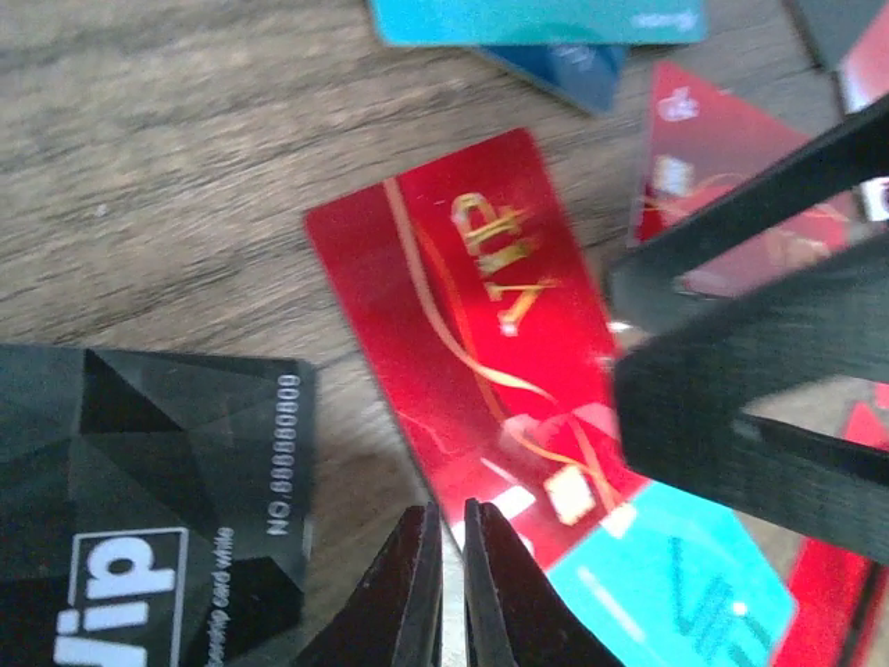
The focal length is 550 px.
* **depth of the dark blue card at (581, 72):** 11.9 centimeters
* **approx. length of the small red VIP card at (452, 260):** 8.5 centimeters
